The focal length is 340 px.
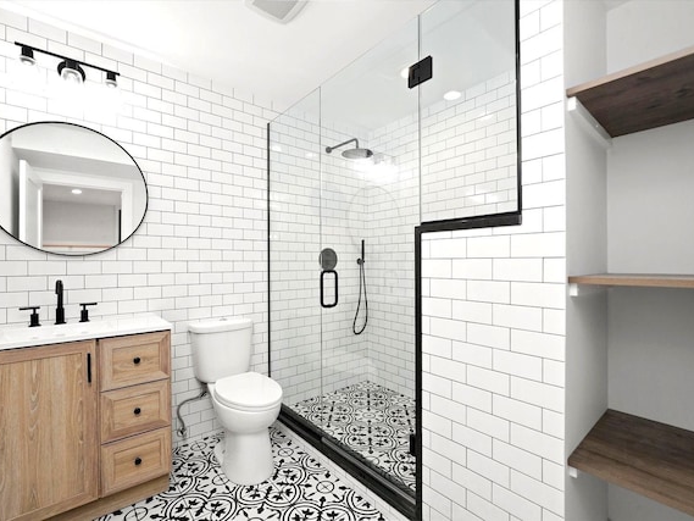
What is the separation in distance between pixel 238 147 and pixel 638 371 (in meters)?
2.77

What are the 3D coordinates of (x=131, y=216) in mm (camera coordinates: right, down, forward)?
(-1405, -286, 2144)

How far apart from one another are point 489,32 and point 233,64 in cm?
172

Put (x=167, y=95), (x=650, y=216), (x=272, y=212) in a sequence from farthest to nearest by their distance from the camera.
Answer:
(x=272, y=212), (x=167, y=95), (x=650, y=216)

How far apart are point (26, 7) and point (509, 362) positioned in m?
2.99

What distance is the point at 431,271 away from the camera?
1537 millimetres

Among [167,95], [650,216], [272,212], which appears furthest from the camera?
[272,212]

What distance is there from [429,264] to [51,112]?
7.56ft

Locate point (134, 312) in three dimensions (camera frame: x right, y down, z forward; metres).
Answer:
(-1.40, 0.34, 2.17)

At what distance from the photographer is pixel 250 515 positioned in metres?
1.73

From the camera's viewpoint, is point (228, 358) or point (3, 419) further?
point (228, 358)

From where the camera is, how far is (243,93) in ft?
8.75

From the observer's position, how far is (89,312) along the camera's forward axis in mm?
2002

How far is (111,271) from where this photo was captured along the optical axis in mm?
2083

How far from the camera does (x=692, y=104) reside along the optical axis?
4.03ft

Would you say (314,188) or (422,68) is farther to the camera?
(314,188)

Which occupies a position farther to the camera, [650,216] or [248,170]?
[248,170]

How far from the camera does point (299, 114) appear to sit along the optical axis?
2561 mm

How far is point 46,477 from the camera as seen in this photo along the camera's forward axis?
5.01 ft

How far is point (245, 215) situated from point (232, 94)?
94 centimetres

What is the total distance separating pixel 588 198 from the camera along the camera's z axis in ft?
4.34

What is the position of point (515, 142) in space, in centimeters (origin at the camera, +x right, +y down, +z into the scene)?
(63, -44, 128)

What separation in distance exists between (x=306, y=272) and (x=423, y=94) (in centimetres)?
140
